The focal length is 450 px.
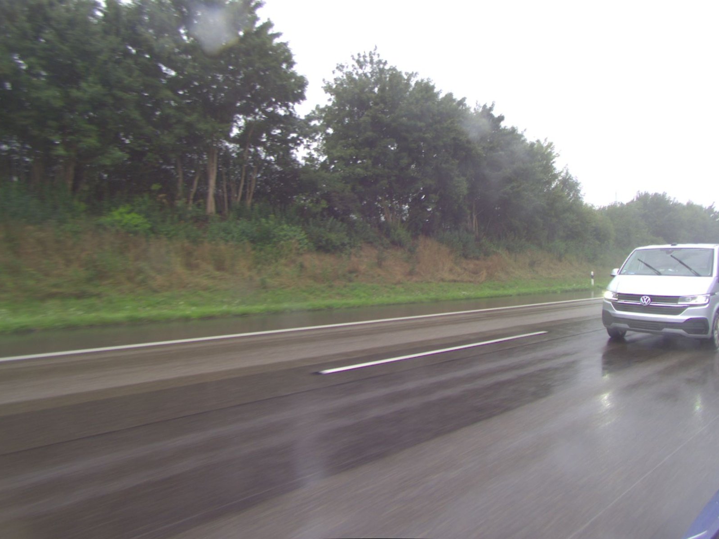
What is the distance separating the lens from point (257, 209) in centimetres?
2205

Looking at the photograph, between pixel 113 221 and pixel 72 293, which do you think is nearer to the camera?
pixel 72 293

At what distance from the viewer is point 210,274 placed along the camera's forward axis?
1690 cm

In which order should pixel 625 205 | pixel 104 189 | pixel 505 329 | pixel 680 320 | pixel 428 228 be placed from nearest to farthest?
pixel 680 320 < pixel 505 329 < pixel 104 189 < pixel 428 228 < pixel 625 205

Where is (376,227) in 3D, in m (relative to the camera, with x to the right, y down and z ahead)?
(0.98, -2.31, 25.39)

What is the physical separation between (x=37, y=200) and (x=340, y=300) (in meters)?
10.9

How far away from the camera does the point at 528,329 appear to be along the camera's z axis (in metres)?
9.94

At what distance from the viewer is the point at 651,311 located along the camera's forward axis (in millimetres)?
8039

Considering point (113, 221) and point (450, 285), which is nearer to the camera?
point (113, 221)

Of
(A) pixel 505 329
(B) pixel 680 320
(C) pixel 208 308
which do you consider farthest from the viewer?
(C) pixel 208 308

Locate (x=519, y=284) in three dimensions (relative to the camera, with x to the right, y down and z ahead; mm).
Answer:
(9891, 895, 27086)

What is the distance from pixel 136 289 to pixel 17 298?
3.02 m

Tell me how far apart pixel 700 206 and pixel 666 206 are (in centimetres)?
1438

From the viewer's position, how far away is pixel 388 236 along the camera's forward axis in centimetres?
2692

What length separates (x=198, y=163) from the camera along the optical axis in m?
21.4

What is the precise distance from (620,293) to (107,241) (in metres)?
15.6

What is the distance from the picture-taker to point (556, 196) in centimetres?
3561

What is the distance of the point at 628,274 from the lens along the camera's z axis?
853 centimetres

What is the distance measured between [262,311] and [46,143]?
44.2 feet

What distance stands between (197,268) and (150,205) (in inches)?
160

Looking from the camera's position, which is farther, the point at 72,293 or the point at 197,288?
the point at 197,288

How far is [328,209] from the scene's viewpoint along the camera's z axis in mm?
25394

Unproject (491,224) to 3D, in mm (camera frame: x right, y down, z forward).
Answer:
(10361, -3359, 34365)
